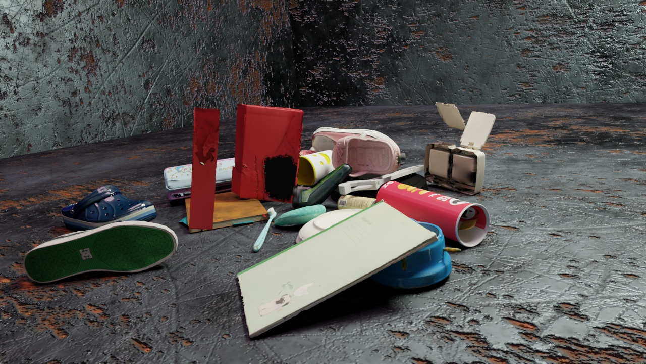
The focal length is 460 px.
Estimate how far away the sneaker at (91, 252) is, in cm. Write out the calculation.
Edge pixels: (24, 260), (178, 242)
True span parallel to the image plane ≈ 25.6 cm
Span in the image = √((178 - 24)² + (260 - 242)²) = 155 px
Depth = focal length · true span / span in the image = 460 · 25.6 / 155 = 76.0 cm
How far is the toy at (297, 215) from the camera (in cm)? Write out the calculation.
Edge pixels: (274, 223), (326, 210)
True span parallel to the image plane ≈ 10.4 cm
Span in the image = √((326 - 274)² + (223 - 210)²) = 54 px
Depth = focal length · true span / span in the image = 460 · 10.4 / 54 = 88.6 cm
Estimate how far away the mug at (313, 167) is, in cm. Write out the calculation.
Edge pixels: (298, 168), (335, 168)
True span parallel to the image plane ≈ 9.6 cm
Span in the image = 335 - 298 = 37 px
Depth = focal length · true span / span in the image = 460 · 9.6 / 37 = 119.4 cm
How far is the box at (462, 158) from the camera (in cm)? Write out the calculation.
Edge pixels: (473, 111), (455, 191)
True span parallel to the image plane ≈ 18.4 cm
Span in the image = √((473 - 455)² + (191 - 111)²) = 82 px
Depth = focal length · true span / span in the image = 460 · 18.4 / 82 = 103.2 cm
